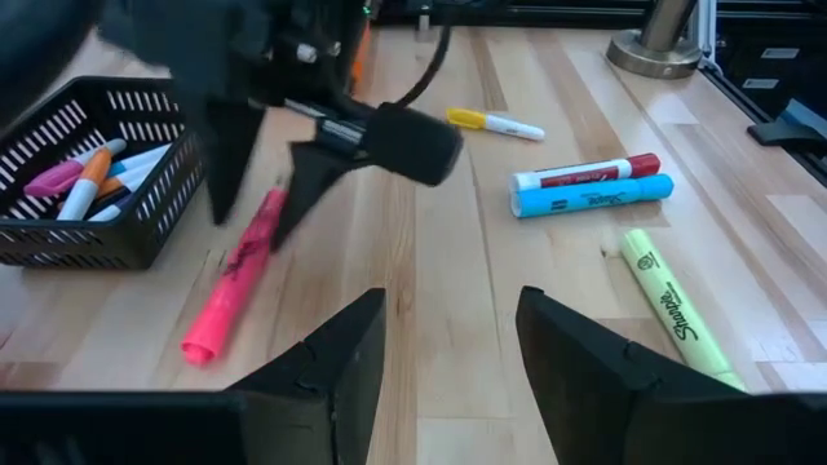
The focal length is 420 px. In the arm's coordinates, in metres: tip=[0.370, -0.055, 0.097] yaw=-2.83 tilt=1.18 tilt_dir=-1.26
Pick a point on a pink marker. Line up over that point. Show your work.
Pink marker: at (235, 275)
Spot straight below the gripper: (445, 461)
Error right in the picture ≈ -0.112 m
Error up in the picture ≈ 0.090 m
Picture right, in the arm's axes = (cos(yaw), sin(yaw)) = (cos(-2.83), sin(-2.83)) = (-0.952, -0.307)
Picture up, in the arm's axes = (-sin(yaw), cos(yaw)) = (0.307, -0.952)
Move = error right × picture right + error up × picture up = -0.112 × (-0.952, -0.307) + 0.090 × (0.307, -0.952) = (0.134, -0.051) m
New position = tip + move = (0.370, -0.055) + (0.134, -0.051) = (0.504, -0.106) m
Length of the move = √(0.134² + (-0.051)²) = 0.143 m
Lined up before moving (within 0.02 m)? 0.143 ≥ 0.02, so no
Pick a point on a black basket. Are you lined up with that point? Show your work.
Black basket: at (97, 240)
Spot straight below the gripper: (445, 461)
Error right in the picture ≈ -0.181 m
Error up in the picture ≈ 0.094 m
Picture right, in the arm's axes = (cos(yaw), sin(yaw)) = (cos(-2.83), sin(-2.83)) = (-0.952, -0.307)
Picture up, in the arm's axes = (-sin(yaw), cos(yaw)) = (0.307, -0.952)
Move = error right × picture right + error up × picture up = -0.181 × (-0.952, -0.307) + 0.094 × (0.307, -0.952) = (0.201, -0.034) m
New position = tip + move = (0.370, -0.055) + (0.201, -0.034) = (0.571, -0.089) m
Length of the move = √(0.201² + (-0.034)²) = 0.204 m
Lined up (within 0.02 m)? 0.204 ≥ 0.02, so no
